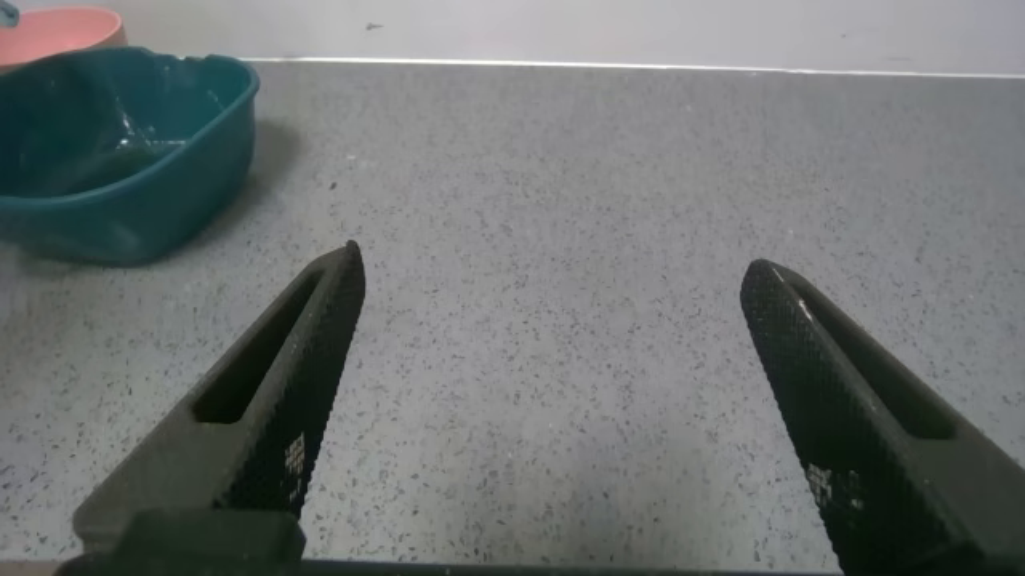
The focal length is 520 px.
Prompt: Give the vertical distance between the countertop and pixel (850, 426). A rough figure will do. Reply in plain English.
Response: It's 0.18m up.

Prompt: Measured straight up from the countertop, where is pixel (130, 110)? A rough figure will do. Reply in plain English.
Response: Its height is 0.04m.

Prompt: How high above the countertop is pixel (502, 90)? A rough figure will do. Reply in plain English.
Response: It's 0.00m up.

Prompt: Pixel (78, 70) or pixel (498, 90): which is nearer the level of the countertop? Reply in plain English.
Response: Pixel (498, 90) is lower.

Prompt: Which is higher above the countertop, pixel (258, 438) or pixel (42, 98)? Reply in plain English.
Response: Pixel (258, 438) is higher.

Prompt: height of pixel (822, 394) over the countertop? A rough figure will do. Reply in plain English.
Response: Its height is 0.18m.

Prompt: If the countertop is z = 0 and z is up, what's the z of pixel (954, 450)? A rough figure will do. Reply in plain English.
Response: Its height is 0.19m.

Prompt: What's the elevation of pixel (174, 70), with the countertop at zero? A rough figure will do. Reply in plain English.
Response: It's 0.07m up.

